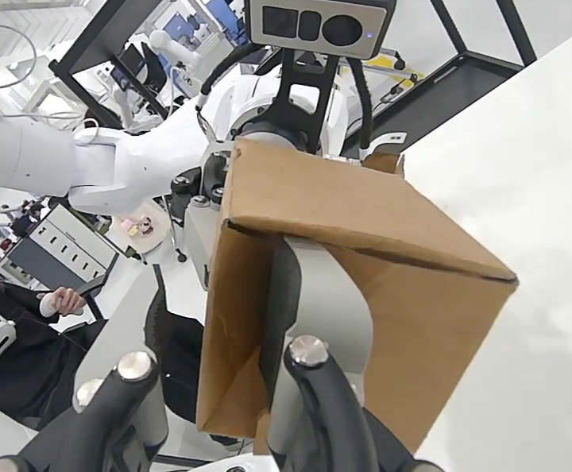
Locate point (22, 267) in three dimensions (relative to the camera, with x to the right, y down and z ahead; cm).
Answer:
(-152.4, 19.2, 198.7)

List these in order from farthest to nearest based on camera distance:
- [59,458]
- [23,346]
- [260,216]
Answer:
[23,346] > [260,216] > [59,458]

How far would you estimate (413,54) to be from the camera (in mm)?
2251

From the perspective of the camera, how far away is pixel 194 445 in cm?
118.4

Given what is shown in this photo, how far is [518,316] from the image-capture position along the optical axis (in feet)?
1.015

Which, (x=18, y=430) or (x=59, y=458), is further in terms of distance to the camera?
(x=18, y=430)

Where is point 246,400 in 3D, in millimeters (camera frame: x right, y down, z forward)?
(-17, 64, 146)

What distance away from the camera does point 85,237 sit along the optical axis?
2094 mm

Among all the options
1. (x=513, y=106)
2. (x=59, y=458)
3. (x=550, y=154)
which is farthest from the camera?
(x=513, y=106)

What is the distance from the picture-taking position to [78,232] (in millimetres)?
2070

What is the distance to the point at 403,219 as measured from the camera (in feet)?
0.470

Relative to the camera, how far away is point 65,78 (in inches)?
30.18

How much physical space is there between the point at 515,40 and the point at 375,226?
2.855 ft

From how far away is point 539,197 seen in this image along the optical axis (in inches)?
14.84

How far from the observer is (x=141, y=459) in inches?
3.08

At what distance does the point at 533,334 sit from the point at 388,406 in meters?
0.205

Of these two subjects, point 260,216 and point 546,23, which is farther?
point 546,23

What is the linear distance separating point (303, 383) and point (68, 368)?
1.061 meters

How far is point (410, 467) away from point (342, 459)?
0.015m

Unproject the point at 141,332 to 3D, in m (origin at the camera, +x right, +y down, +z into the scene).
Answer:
(-0.037, 0.025, 0.091)

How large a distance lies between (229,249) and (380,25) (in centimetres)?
15.0

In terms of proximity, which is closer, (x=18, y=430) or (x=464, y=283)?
(x=464, y=283)

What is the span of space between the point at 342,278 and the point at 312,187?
5.8cm
